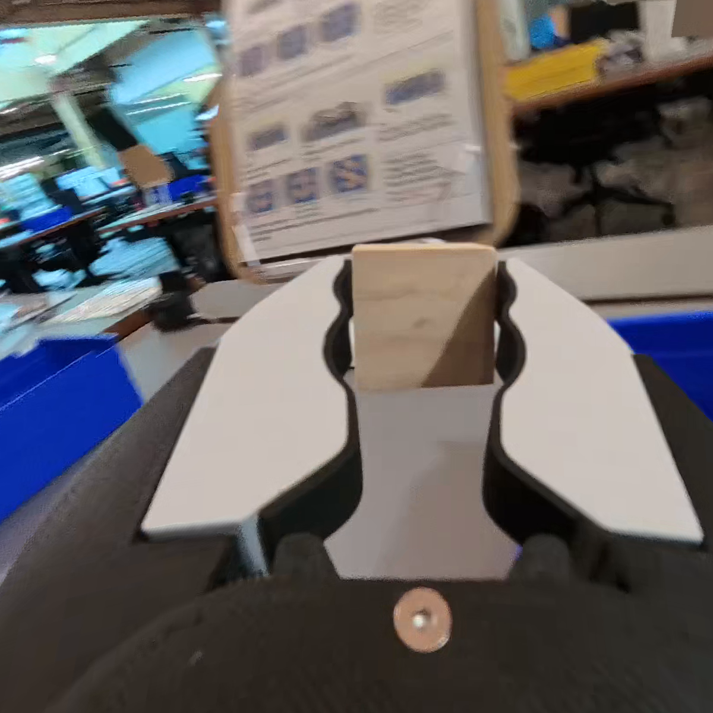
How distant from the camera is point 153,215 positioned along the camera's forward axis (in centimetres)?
284.7

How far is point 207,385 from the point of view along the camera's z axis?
91 millimetres

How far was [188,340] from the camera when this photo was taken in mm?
845

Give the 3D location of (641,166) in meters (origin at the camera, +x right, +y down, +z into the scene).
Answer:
(1.846, -1.250, 2.721)

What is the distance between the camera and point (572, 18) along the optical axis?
2.005m

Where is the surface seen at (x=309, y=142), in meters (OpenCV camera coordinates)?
(-0.045, -0.216, 0.457)

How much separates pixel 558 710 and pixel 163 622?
0.040 meters

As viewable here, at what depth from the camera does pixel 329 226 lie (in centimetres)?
46.0

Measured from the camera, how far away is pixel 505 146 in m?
0.356

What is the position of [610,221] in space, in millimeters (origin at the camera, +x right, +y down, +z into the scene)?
(1268, -685, 2155)

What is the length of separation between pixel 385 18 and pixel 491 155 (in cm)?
16.5

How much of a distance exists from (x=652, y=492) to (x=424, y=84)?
40.1cm

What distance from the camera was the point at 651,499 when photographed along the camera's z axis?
0.215ft

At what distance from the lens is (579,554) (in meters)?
0.067

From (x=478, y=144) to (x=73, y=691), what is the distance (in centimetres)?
38.9

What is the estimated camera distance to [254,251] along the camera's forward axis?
52.5cm
